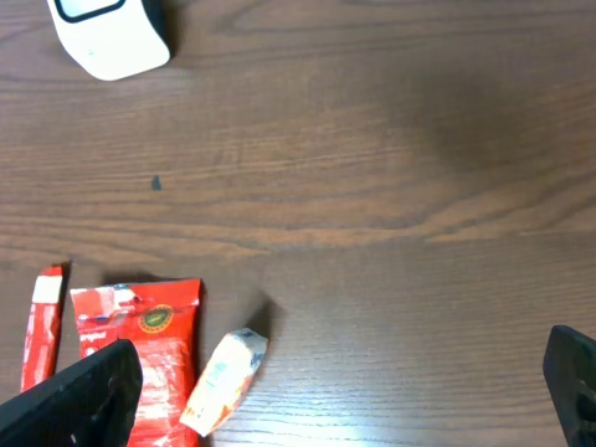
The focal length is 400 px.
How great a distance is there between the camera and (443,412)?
312 mm

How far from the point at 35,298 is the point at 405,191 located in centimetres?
36.9

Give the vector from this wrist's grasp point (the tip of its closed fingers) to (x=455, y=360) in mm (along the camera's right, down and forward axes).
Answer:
(120, 77, 222)

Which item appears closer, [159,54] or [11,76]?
[159,54]

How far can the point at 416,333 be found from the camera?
0.328 meters

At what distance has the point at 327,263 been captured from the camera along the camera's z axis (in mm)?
357

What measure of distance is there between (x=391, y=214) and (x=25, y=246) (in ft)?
1.221

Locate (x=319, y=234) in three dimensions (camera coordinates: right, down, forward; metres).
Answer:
(0.021, 0.009, 0.364)

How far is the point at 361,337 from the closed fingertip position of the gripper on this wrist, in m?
0.256

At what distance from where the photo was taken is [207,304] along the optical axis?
37.6 cm

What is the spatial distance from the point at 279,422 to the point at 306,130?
10.29 inches

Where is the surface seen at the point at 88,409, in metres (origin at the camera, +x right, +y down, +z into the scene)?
(-0.040, 0.036, 0.080)

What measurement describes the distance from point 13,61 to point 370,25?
41.0 cm

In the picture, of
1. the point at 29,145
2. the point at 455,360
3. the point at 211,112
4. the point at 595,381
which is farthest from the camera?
the point at 29,145

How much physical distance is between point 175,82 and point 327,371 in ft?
1.068

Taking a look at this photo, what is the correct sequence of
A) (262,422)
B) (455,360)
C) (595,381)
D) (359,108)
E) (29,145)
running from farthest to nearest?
(29,145) → (359,108) → (262,422) → (455,360) → (595,381)

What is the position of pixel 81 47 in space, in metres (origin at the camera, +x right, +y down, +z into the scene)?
(-0.204, -0.167, 0.398)

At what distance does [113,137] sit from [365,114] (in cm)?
26.3

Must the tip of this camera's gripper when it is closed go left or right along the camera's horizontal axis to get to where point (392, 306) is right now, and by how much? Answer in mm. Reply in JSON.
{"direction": "right", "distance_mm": 73}

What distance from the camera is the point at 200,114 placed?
417 millimetres

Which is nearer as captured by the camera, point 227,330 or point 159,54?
point 227,330

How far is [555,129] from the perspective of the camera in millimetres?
332

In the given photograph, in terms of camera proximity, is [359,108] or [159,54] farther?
[159,54]

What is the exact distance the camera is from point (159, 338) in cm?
34.6

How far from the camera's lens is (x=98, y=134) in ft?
1.447

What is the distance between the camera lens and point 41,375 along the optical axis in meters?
0.396

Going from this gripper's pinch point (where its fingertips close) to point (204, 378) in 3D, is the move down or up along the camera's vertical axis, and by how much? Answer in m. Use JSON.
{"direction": "down", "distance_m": 0.082}
